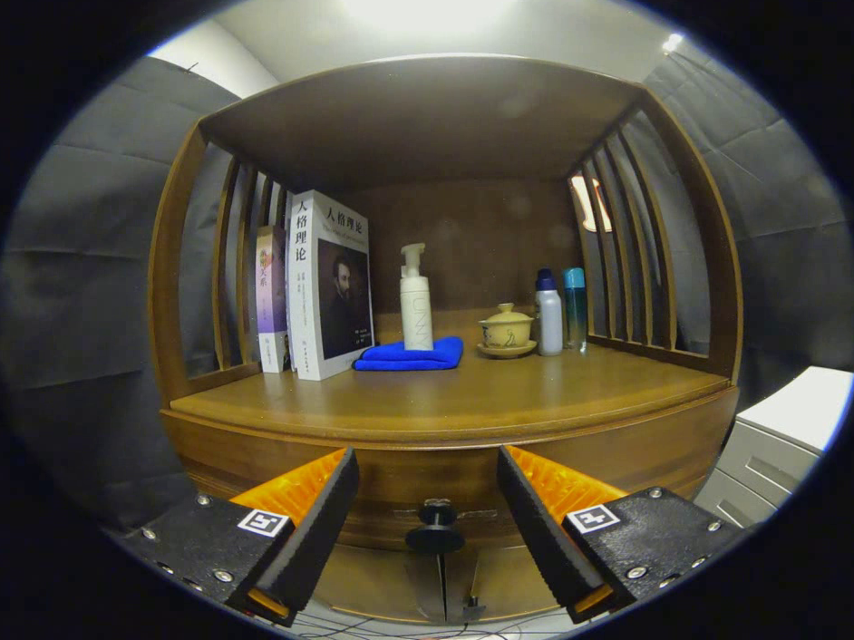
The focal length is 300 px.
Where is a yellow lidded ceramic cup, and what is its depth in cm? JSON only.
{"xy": [507, 330], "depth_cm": 39.3}
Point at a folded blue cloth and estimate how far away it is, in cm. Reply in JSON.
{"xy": [410, 355], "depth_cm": 38.0}
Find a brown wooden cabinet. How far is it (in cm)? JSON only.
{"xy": [452, 477], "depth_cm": 17.2}
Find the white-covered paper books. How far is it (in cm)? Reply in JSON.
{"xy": [328, 286], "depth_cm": 36.2}
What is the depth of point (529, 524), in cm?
8.4
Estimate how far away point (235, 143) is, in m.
0.27
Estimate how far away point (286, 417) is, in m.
0.21
